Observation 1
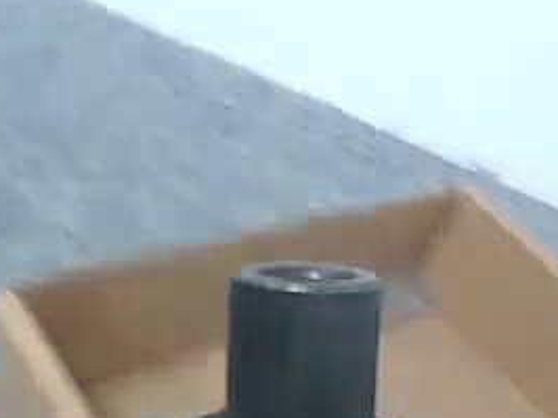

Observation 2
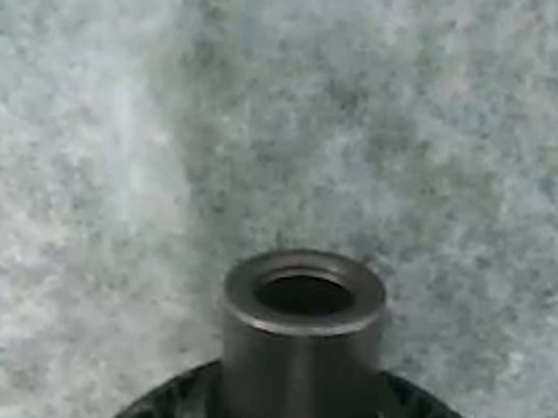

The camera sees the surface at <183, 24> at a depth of 12cm.
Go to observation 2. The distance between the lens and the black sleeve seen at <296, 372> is 11cm.
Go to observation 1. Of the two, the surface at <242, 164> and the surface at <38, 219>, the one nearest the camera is the surface at <38, 219>.
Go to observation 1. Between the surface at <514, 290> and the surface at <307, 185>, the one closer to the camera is the surface at <514, 290>.
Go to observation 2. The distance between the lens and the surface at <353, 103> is 12cm.
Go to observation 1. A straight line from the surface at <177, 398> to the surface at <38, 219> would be 12cm long.
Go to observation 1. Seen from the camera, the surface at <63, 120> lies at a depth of 45cm.
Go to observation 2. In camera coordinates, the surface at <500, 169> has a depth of 12cm.
